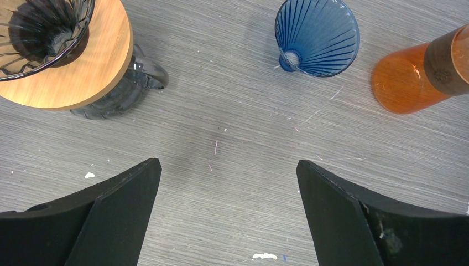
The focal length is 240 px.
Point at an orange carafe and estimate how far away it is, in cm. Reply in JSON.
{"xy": [421, 75], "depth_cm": 27.4}
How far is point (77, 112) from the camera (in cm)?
26.3
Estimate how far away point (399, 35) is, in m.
0.354
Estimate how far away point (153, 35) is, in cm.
30.4
